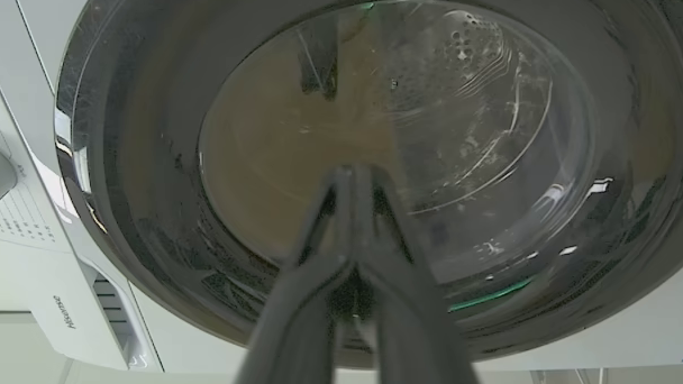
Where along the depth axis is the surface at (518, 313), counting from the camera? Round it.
Approximately 52 centimeters.
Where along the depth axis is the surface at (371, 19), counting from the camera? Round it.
Approximately 39 centimeters.
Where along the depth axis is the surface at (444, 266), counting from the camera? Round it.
Approximately 54 centimeters.
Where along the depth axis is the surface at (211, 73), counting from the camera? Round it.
Approximately 35 centimeters.
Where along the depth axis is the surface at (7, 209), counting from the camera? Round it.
Approximately 49 centimeters.
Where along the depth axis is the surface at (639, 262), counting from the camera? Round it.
Approximately 46 centimeters.
